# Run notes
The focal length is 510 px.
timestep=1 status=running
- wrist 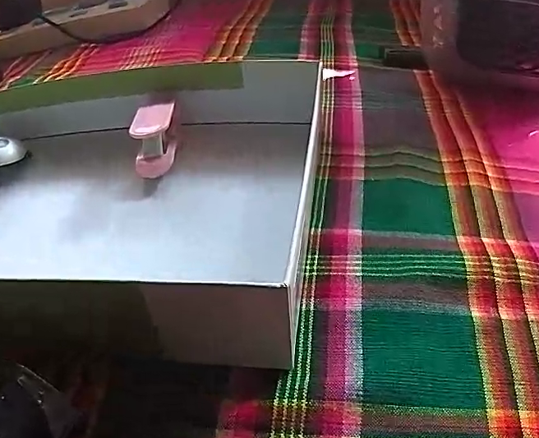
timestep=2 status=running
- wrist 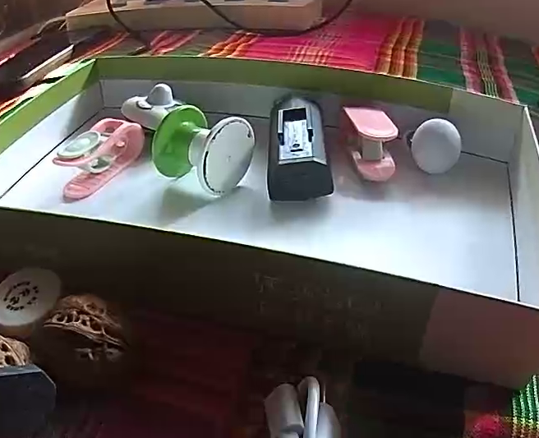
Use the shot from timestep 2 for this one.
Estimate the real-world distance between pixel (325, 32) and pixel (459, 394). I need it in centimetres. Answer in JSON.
{"result_cm": 36.8}
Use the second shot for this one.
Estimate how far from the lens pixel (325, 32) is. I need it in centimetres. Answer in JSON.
{"result_cm": 43.1}
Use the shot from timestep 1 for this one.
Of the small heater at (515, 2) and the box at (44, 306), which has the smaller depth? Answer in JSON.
{"result": "box"}
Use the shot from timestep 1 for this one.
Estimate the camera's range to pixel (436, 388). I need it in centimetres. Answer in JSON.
{"result_cm": 13.3}
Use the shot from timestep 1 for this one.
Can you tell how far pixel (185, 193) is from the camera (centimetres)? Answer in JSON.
{"result_cm": 21.2}
